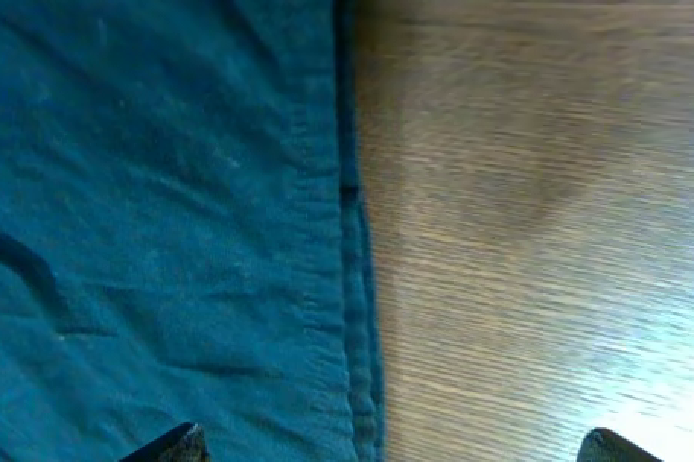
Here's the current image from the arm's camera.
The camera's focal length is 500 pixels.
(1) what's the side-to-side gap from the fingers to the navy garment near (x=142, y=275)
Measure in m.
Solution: 0.091m left to line up with the navy garment near (x=142, y=275).
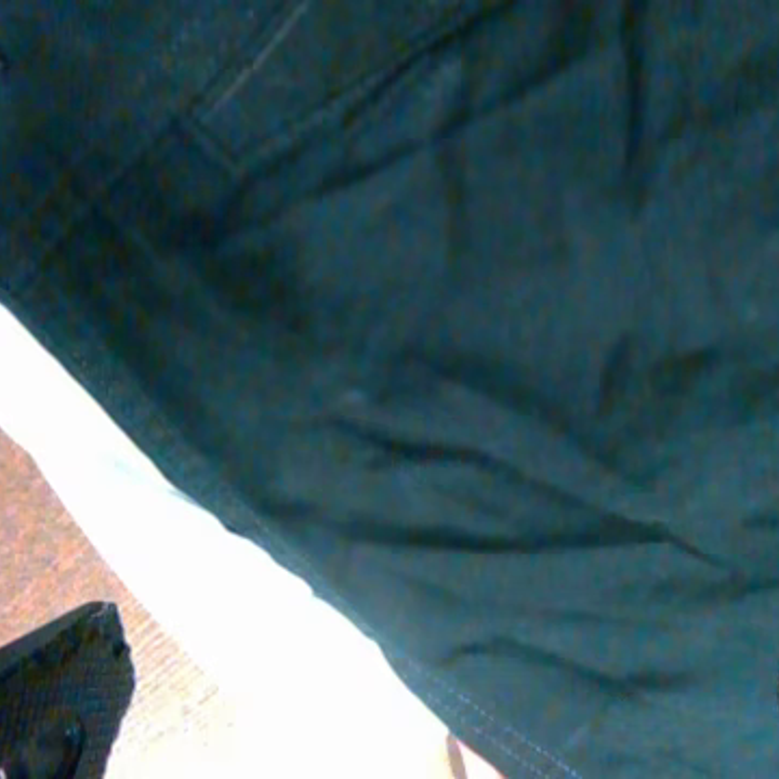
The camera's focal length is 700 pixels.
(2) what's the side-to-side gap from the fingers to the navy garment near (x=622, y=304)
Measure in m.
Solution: 0.044m right to line up with the navy garment near (x=622, y=304).
